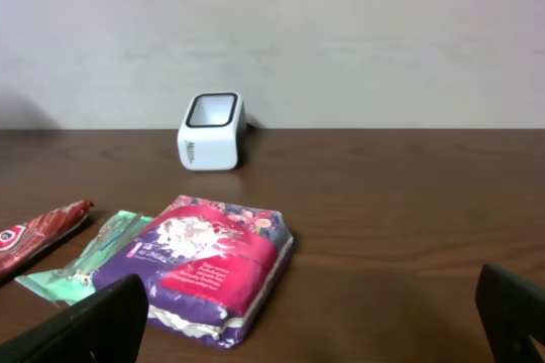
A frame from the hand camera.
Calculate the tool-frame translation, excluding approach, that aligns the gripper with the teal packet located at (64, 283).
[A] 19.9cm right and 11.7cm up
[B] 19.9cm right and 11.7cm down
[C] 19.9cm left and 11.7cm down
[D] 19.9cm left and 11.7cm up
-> [C]
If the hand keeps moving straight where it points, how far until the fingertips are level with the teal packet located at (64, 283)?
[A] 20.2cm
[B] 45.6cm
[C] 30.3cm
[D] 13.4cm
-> [D]
